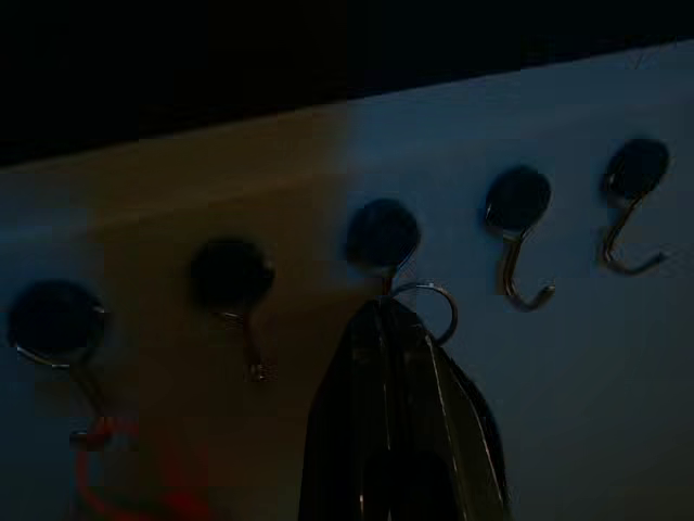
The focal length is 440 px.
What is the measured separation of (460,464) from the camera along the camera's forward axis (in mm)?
67

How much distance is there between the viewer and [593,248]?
0.460ft

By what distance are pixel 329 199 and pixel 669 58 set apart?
0.104 meters

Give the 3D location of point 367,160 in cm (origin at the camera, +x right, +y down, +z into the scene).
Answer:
(0.5, -2.6, 11.1)

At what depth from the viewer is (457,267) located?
12.5 centimetres

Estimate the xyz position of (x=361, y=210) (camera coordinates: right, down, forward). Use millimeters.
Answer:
(3, -14, 115)

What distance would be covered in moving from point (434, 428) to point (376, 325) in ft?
0.091

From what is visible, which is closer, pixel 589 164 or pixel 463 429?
pixel 463 429

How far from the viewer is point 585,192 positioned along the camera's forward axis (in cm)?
13.1

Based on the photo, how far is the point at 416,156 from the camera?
11.4 centimetres

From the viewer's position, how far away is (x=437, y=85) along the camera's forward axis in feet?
0.353

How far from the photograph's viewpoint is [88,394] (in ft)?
0.347

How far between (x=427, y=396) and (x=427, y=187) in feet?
0.202

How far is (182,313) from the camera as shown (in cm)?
11.1

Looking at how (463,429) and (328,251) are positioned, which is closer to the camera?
(463,429)

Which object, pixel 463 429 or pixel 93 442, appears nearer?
pixel 463 429

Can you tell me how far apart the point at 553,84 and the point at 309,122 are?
6.7 centimetres

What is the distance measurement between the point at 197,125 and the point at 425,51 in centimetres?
5.6

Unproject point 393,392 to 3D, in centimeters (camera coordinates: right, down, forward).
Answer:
(0.8, 2.3, 7.8)

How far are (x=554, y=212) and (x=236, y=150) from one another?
0.094 m

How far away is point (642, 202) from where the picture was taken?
0.138 metres
